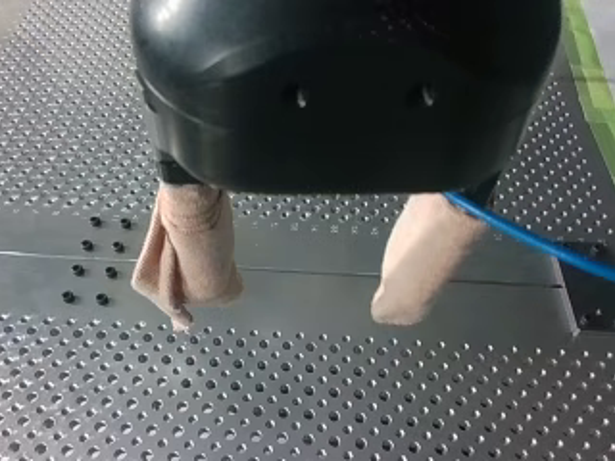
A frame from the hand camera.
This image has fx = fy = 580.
- Camera-wise, pixel <592, 312> or pixel <571, 91>, which is closer?
= pixel <592, 312>
- Pixel <323, 310> — depth, in centimeters? Leave out the unit.
= 51.7
- Depth reading at pixel <429, 433>, in centimeters? Leave out the unit.
= 45.0
- depth of pixel <527, 396>
(in centimeters) Leave out the unit.
= 47.4
- Please give distance of pixel <527, 396> from pixel <592, 312>. (in centimeters) Leave out the unit.
= 10.9
